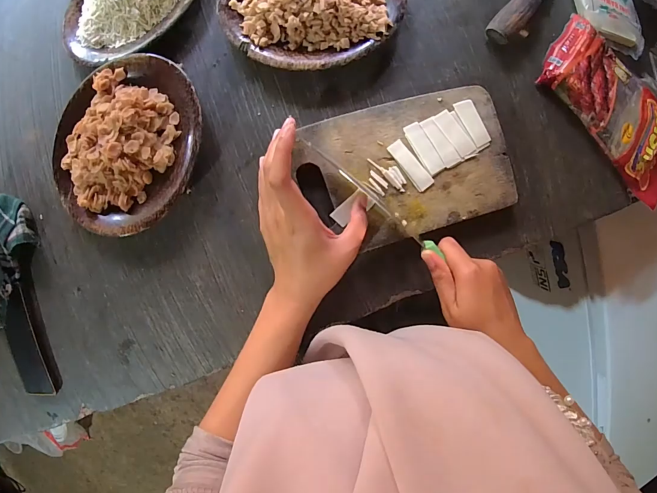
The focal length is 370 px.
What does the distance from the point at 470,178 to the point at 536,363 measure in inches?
7.52

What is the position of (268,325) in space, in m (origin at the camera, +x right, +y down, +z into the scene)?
(-0.056, 0.072, 0.333)

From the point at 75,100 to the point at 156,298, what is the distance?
24.8 centimetres

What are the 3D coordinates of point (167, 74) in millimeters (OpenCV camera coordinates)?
(-162, -176, 316)

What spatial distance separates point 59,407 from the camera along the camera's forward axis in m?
0.386

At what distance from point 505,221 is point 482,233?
1.22 inches

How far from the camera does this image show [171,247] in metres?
0.364

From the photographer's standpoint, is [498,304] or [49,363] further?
[49,363]

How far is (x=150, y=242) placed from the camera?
362 millimetres

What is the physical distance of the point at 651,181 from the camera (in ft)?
1.158

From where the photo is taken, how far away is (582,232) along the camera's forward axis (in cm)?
50.0

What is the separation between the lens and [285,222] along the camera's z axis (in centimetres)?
30.6

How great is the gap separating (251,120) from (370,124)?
117mm

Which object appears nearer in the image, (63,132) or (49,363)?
(63,132)

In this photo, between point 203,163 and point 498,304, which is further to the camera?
point 203,163

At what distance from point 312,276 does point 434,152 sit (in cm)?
16.6

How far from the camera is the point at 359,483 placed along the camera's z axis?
5.77 inches

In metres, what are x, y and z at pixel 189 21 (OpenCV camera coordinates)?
(-0.152, -0.248, 0.325)

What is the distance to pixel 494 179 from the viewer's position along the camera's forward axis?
0.346 meters

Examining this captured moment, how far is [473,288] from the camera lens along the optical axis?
0.297m

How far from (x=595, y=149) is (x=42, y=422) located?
875 mm
